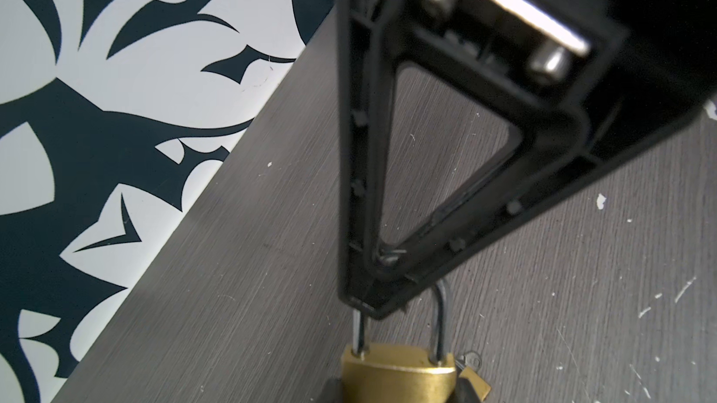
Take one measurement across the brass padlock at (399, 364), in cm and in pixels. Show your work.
Real size ≈ 3.5 cm
Edges: (342, 369), (454, 361)
Size in pixels = √((454 − 342)² + (369 − 361)²) = 112 px
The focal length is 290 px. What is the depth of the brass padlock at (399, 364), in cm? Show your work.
Depth = focal length × real size / size in pixels = 290 × 3.5 / 112 = 9.1 cm
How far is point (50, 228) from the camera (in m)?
0.355
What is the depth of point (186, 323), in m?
0.327
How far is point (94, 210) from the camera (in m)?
0.383
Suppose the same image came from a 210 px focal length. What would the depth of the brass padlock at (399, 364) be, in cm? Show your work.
Depth = focal length × real size / size in pixels = 210 × 3.5 / 112 = 6.6 cm
